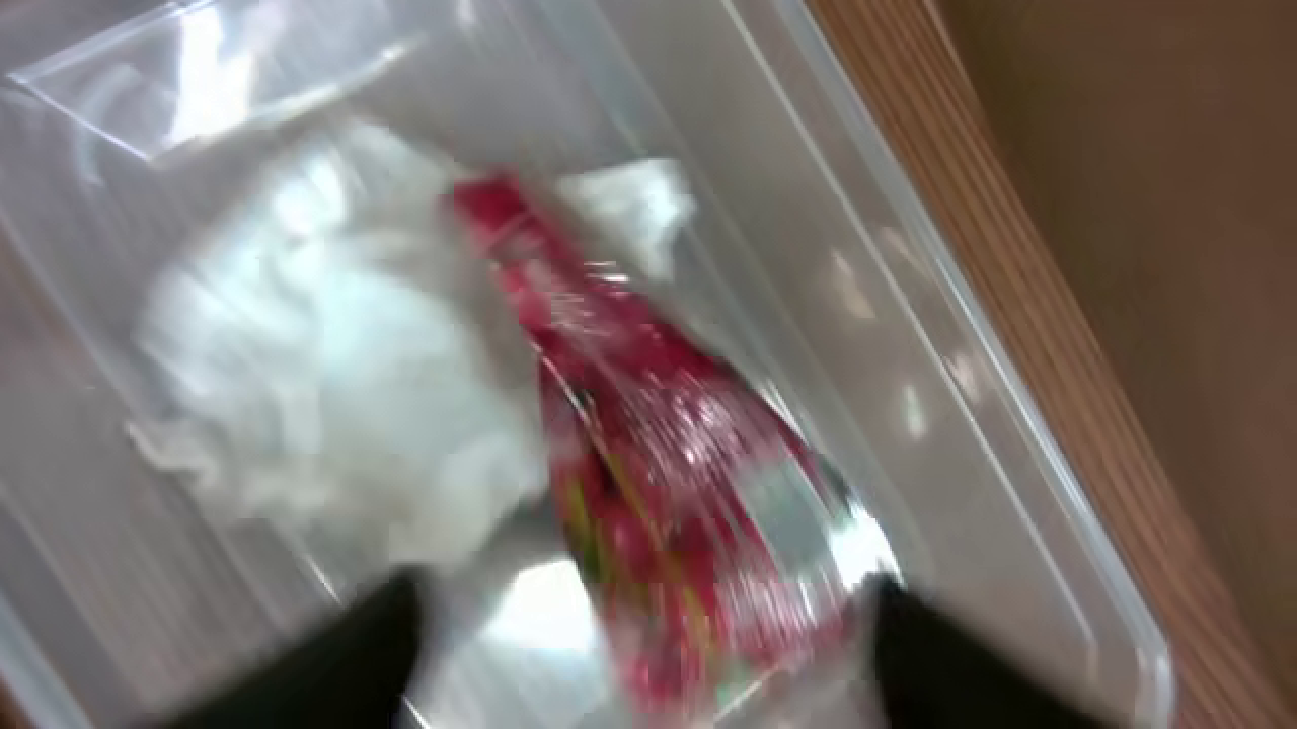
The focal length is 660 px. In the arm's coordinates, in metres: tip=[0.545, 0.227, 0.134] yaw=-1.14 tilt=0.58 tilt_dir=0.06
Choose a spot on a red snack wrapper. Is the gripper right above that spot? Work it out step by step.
Red snack wrapper: at (649, 487)
Where the gripper would land: (568, 512)
Gap right in the image ≈ 0.020 m
Gap up in the image ≈ 0.007 m
Image right, in the arm's axes = (cos(yaw), sin(yaw)) = (cos(-1.14), sin(-1.14)) = (0.418, -0.909)
Image up, in the arm's axes = (-sin(yaw), cos(yaw)) = (0.909, 0.418)
Move = gap right × image right + gap up × image up = 0.020 × (0.418, -0.909) + 0.007 × (0.909, 0.418) = (0.015, -0.015) m
Goal = tip + move = (0.545, 0.227) + (0.015, -0.015) = (0.560, 0.212) m
Distance to move = √(0.015² + (-0.015)²) = 0.021 m
Lined up (within 0.02 m)? 0.021 ≥ 0.02, so no
